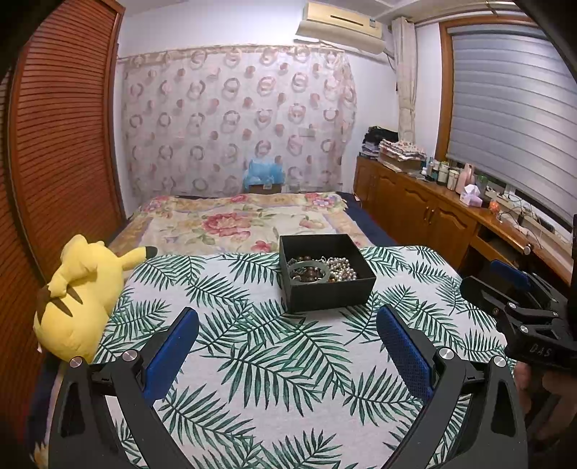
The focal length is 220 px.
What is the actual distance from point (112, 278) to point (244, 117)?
1.802m

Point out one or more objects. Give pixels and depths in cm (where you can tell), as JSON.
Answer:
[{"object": "black box", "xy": [326, 288], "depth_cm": 29.5}, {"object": "pearl strand", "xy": [341, 269]}, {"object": "pale green bangle", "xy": [309, 270]}, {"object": "yellow plush toy", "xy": [79, 295]}, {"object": "palm-leaf cloth", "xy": [252, 360], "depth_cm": 24.5}]

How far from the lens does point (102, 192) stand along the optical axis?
85.9 centimetres

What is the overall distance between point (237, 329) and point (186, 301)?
0.323ft

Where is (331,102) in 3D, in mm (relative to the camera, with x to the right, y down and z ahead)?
(424, -1386, 1811)

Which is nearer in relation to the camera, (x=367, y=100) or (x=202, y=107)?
(x=202, y=107)

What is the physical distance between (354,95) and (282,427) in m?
2.436

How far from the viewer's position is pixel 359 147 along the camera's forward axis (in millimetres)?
2127

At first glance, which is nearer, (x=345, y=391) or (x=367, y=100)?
(x=345, y=391)

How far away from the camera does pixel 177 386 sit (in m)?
0.199

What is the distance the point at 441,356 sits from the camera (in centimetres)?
6.1

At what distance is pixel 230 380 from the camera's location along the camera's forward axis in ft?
0.717

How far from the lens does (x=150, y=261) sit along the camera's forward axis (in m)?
0.390

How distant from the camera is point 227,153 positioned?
1911 mm

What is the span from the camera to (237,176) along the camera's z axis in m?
2.049

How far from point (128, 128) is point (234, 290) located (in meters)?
2.213

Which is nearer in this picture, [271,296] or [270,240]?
[271,296]

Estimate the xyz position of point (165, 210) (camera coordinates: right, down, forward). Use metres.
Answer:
(-0.754, -0.212, 1.201)
